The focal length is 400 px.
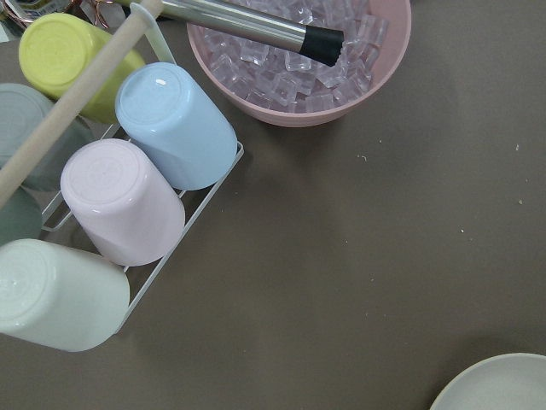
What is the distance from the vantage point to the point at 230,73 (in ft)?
1.213

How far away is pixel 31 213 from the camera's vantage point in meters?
0.325

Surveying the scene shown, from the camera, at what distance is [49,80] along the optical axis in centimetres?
27.2

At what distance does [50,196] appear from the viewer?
1.351 ft

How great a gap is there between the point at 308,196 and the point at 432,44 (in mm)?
229

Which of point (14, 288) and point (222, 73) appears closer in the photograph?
point (14, 288)

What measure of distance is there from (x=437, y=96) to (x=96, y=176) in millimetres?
361

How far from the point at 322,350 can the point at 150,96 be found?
27.4cm

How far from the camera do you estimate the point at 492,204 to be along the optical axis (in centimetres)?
41.1

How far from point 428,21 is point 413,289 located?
0.304 meters

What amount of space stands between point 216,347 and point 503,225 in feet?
1.033

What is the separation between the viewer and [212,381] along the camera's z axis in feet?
1.231

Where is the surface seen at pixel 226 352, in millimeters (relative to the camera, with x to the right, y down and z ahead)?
(-45, 139, 381)

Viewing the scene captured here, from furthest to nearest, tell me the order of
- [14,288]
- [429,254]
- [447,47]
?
1. [447,47]
2. [429,254]
3. [14,288]

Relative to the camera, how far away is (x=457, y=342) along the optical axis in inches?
15.07

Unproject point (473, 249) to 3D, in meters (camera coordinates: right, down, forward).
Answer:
(0.202, 0.043, 0.402)

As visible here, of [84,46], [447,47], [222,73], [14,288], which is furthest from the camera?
[447,47]

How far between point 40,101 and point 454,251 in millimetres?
384

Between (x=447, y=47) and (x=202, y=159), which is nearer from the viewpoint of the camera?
(x=202, y=159)

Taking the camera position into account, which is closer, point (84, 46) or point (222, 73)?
point (84, 46)

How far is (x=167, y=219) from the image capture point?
0.292 m

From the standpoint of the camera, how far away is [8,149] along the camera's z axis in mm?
261

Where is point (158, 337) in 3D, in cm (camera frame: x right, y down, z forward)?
(-11.1, 12.6, 38.3)
